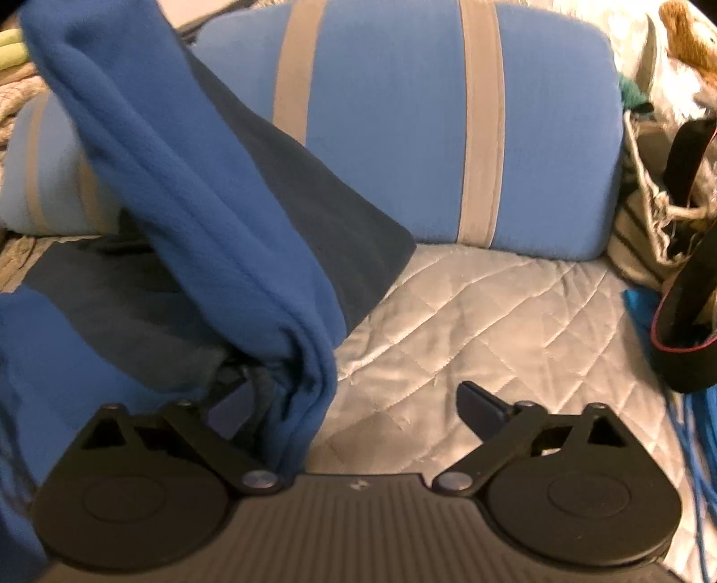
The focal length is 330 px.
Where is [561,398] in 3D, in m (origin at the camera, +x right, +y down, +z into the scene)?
(0.156, 0.074, 0.211)

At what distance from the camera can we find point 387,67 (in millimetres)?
299

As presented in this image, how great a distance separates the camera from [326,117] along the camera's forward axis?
332 millimetres

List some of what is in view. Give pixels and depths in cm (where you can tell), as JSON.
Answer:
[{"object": "blue sleeve", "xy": [202, 202]}, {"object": "quilted cover", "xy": [493, 314], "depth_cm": 27.1}, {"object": "black bag", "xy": [686, 314]}]

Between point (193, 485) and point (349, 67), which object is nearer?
point (193, 485)

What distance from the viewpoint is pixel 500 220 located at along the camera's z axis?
1.123 feet

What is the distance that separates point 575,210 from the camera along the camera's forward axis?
0.315 meters

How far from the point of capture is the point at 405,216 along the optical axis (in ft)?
1.193

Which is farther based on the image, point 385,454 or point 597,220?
point 597,220

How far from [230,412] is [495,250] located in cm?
34.5

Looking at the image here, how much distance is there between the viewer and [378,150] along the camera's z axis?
336 millimetres

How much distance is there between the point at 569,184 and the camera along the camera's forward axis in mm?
304

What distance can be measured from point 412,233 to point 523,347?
0.184 m

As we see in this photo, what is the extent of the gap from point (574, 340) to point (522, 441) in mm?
247

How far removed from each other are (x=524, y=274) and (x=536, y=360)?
12.4 cm

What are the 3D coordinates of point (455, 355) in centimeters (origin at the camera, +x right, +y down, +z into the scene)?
(7.7, 4.3, 24.8)

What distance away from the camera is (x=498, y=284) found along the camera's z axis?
300 millimetres

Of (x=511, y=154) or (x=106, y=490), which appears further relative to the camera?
(x=511, y=154)
